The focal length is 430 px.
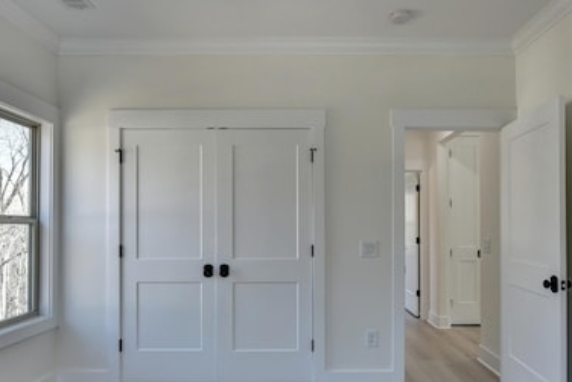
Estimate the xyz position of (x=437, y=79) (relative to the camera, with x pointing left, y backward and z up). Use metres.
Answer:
(-1.17, -3.28, 0.84)

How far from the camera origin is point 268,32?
10.6 feet

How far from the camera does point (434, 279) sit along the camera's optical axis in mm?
5209

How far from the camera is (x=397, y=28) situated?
3082 millimetres

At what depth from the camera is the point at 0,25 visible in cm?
293

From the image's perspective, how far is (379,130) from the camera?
327 centimetres

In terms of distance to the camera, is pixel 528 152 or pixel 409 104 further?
pixel 409 104

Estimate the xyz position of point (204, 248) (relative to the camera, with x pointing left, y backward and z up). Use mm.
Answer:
(604, -3287, -447)

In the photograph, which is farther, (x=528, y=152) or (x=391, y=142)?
(x=391, y=142)

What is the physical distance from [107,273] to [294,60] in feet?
7.03

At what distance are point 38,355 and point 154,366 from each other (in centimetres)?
79

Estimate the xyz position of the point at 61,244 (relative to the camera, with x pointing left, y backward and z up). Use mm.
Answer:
(1685, -3388, -417)

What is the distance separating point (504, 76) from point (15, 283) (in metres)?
3.84

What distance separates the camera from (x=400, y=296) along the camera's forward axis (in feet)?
10.2

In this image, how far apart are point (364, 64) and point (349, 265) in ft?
5.03

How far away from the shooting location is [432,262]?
526 cm

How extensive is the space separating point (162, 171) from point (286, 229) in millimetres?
1041

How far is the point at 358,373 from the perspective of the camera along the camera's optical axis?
3.11 meters

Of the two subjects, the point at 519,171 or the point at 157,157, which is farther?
the point at 157,157

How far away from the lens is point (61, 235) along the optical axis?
11.1 ft

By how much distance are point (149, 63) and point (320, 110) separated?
135 centimetres
